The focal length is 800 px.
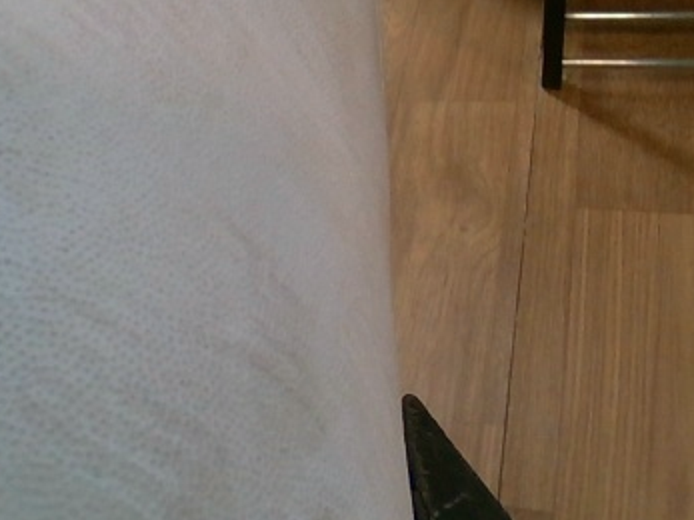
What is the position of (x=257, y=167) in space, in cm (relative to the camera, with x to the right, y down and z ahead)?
(-0.8, -0.8, 6.9)

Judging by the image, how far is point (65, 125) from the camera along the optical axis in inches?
2.36

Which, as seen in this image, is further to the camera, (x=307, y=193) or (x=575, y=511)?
(x=575, y=511)

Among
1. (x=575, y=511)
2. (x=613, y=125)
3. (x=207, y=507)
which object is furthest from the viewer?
(x=613, y=125)

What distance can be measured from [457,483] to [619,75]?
67.7cm

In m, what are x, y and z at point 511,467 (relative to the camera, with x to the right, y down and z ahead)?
(0.107, 0.136, 0.531)

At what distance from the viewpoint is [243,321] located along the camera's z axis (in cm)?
6.4

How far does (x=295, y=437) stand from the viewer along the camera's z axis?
6.7cm

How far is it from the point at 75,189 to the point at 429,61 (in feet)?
2.316

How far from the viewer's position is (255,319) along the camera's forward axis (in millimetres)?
65

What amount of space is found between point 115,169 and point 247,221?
0.039ft

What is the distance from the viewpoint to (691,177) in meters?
0.626

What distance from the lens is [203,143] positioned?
0.066 metres

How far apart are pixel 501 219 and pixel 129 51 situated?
58.3cm

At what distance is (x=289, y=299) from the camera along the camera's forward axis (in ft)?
0.224

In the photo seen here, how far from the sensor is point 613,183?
0.633 meters

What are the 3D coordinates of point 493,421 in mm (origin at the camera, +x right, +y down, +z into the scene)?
(99, 109, 549)

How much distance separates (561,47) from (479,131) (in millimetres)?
105

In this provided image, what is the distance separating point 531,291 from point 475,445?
12.4cm

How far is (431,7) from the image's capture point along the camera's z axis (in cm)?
77.6

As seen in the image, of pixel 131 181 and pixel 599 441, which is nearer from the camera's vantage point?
pixel 131 181

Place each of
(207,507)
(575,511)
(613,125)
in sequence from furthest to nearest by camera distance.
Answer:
1. (613,125)
2. (575,511)
3. (207,507)

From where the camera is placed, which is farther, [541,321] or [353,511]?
[541,321]
